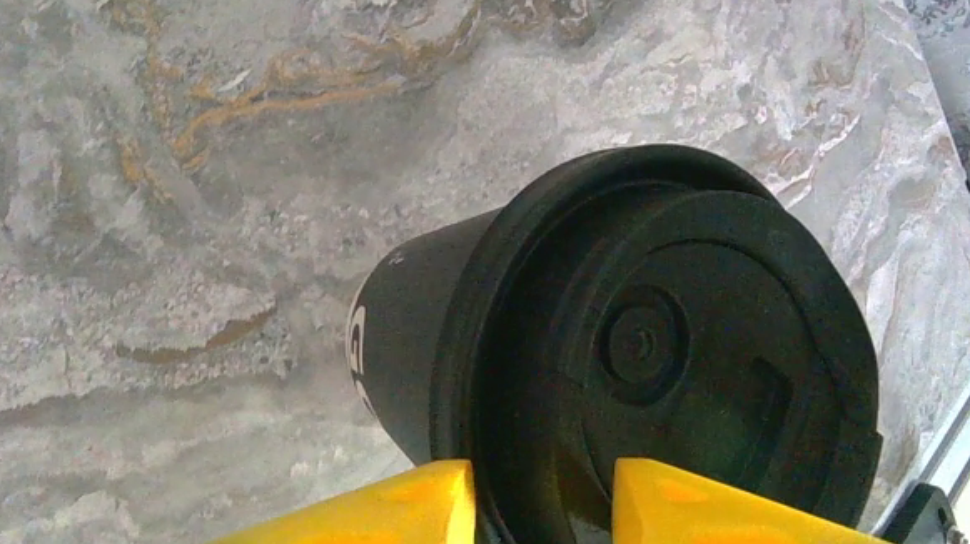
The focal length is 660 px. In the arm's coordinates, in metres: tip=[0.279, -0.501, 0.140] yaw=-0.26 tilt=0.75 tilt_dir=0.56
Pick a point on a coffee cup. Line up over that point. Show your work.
Coffee cup: pixel (416, 352)
Going straight down, the gripper lands at: (541, 497)
Offset right in the image ≈ -0.009 m
Offset up in the image ≈ 0.019 m
Image right, in the arm's axes = (cos(yaw), sin(yaw)) = (cos(-0.26), sin(-0.26)) = (0.966, -0.257)
Image up, in the arm's axes = (-sin(yaw), cos(yaw)) = (0.257, 0.966)
Move = offset right · image right + offset up · image up = -0.009 · (0.966, -0.257) + 0.019 · (0.257, 0.966) = (-0.004, 0.021) m
Target = tip + move = (0.279, -0.501) + (-0.004, 0.021) = (0.275, -0.480) m
Length of the move = √((-0.004)² + 0.021²) = 0.021 m
Lined up to begin with (within 0.02 m)? 0.021 ≥ 0.02, so no
